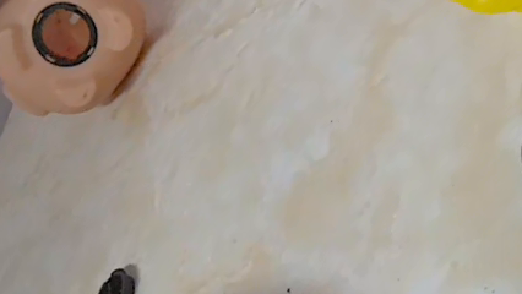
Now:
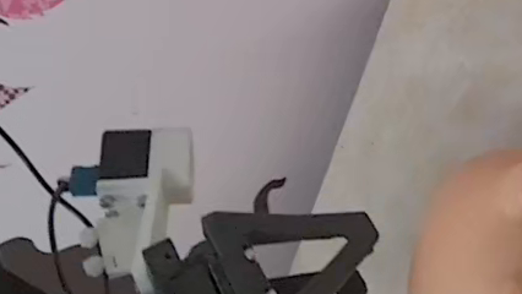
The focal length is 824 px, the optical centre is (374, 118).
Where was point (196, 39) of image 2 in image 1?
out of view
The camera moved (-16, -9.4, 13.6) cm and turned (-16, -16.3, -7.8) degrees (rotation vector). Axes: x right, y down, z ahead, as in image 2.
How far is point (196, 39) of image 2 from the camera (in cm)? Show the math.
Same point in image 1: out of view, so can't triangulate
Depth by eye: about 71.4 cm
